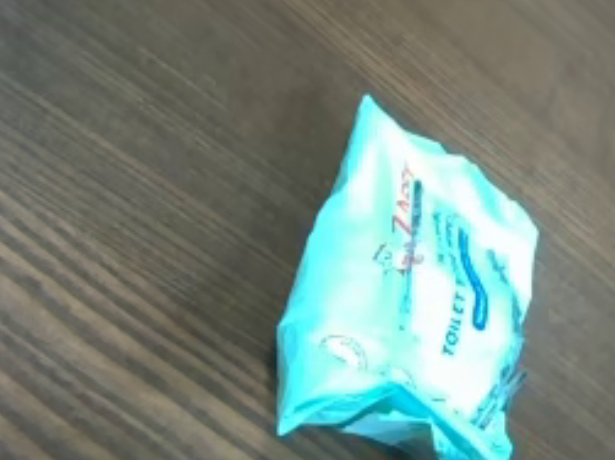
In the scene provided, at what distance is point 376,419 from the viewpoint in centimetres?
21.3

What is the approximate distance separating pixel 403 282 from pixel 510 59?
0.164 metres

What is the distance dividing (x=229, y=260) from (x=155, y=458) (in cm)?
5.9

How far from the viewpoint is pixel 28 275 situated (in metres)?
0.200

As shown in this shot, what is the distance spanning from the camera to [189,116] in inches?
9.55

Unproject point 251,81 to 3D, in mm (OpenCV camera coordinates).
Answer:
(-19, -49, 261)

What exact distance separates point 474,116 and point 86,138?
0.525 ft

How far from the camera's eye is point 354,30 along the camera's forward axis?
0.297 meters

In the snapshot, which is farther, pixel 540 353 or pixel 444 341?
pixel 540 353

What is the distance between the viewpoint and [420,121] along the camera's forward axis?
0.298 metres

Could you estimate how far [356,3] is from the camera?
11.96 inches

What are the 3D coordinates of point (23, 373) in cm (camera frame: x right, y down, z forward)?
(-6.7, 3.4, 19.1)

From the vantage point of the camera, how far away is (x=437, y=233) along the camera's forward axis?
23.7cm

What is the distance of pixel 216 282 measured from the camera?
0.227m

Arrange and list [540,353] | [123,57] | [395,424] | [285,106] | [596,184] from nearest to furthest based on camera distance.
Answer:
1. [395,424]
2. [123,57]
3. [285,106]
4. [540,353]
5. [596,184]

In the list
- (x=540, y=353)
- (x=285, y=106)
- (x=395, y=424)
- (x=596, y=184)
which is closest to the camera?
(x=395, y=424)

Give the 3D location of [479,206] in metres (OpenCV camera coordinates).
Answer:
(0.055, -0.008, 0.255)

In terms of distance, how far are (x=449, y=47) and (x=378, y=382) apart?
6.77 inches

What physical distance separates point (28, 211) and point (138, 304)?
0.037 m

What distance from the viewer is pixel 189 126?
0.792ft

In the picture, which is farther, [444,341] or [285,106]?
[285,106]

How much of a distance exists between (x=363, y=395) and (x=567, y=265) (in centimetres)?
14.3

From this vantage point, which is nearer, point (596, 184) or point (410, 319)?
point (410, 319)
